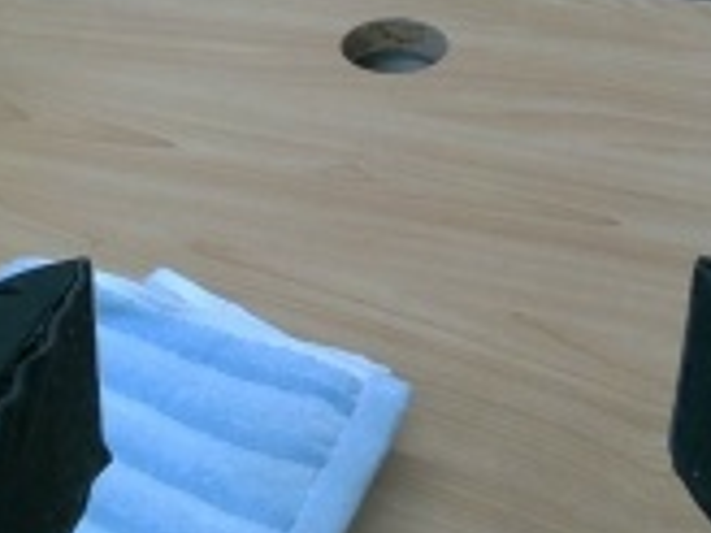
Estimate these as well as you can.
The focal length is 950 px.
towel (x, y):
(240,457)
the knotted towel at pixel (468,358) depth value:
not found
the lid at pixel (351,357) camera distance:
not in the image
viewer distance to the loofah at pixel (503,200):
can't see any loofah
